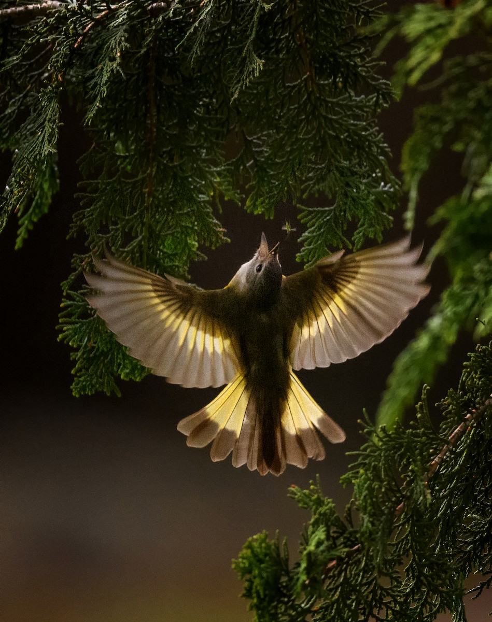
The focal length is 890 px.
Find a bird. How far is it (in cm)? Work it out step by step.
Pixel: (259, 340)
Edges: (135, 357), (426, 293)
Span in the image = √((426 − 135)² + (357 − 293)²) = 298 px
True span ≈ 15.5 cm
Distance from the camera = focal length × true span / span in the image = 890 × 15.5 / 298 = 46.3 cm
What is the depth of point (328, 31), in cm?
48.2
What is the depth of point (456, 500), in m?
0.452
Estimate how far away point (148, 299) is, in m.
0.452
